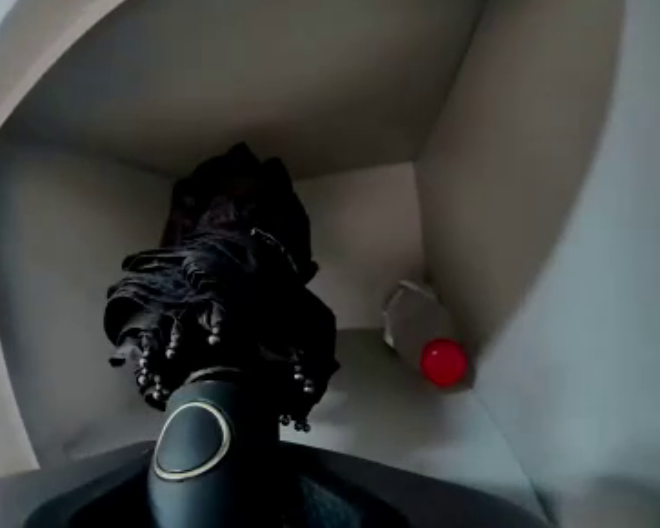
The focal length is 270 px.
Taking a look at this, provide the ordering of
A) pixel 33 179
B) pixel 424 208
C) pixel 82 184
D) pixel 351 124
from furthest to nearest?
pixel 424 208
pixel 351 124
pixel 82 184
pixel 33 179

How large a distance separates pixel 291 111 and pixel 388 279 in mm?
270

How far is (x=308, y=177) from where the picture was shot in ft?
1.310

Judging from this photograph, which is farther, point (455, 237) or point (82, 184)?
point (455, 237)

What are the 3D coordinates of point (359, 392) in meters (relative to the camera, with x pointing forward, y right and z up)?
(0.222, 0.029, -0.105)

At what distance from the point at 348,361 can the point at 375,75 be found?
253mm

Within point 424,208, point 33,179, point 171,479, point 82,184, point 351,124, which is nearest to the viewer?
point 171,479

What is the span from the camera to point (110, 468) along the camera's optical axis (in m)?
0.051

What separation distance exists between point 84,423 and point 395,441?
205 millimetres

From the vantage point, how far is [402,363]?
0.907ft

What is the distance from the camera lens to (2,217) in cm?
7.6

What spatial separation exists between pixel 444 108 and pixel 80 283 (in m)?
0.312

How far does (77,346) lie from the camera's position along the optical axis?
0.121m

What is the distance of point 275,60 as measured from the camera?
0.129m

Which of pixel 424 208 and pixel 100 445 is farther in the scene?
pixel 424 208

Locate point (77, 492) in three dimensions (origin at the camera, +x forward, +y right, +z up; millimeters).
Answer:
(36, -61, -61)

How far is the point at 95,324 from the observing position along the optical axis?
0.140 m

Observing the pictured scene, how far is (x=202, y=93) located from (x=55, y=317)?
0.538 ft

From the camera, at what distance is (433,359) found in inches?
8.00

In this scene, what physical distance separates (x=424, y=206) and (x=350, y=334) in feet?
0.638

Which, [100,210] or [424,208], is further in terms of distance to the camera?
[424,208]

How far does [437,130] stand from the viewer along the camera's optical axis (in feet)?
0.866

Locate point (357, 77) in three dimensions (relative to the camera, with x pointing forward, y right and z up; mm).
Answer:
(166, 23, 116)
